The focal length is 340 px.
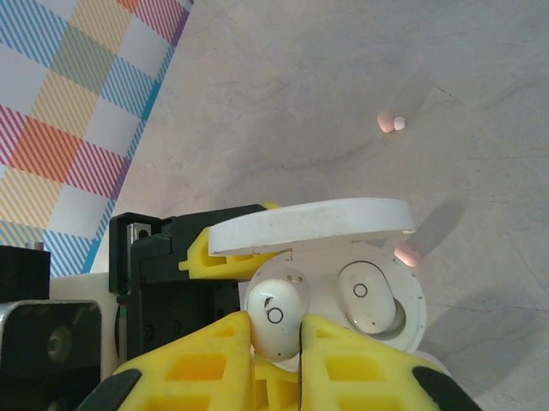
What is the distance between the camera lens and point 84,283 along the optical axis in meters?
0.132

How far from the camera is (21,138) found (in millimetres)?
548

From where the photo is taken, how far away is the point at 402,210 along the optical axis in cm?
8.6

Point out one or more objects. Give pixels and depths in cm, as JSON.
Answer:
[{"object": "open case", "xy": [343, 218], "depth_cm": 8.1}, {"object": "pink earbud", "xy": [392, 122], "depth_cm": 31.7}]

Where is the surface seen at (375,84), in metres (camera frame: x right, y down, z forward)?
(0.110, -0.129, 0.354)

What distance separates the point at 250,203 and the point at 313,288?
0.308 m

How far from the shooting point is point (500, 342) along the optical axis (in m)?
0.231

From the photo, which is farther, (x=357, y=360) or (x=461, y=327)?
(x=461, y=327)

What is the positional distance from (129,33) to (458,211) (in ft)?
2.165

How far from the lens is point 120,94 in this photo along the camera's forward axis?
0.653m

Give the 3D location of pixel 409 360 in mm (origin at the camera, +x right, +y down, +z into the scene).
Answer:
(27, 30, 65)

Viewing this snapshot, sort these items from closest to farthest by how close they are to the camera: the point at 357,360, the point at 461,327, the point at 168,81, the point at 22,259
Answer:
the point at 357,360
the point at 22,259
the point at 461,327
the point at 168,81

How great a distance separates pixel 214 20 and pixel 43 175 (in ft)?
1.331

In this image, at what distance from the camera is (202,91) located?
0.551 meters

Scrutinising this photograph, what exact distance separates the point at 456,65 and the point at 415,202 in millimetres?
134

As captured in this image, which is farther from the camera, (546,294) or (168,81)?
(168,81)

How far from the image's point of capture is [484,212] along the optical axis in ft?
0.851

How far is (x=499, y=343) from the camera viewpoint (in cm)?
23.1
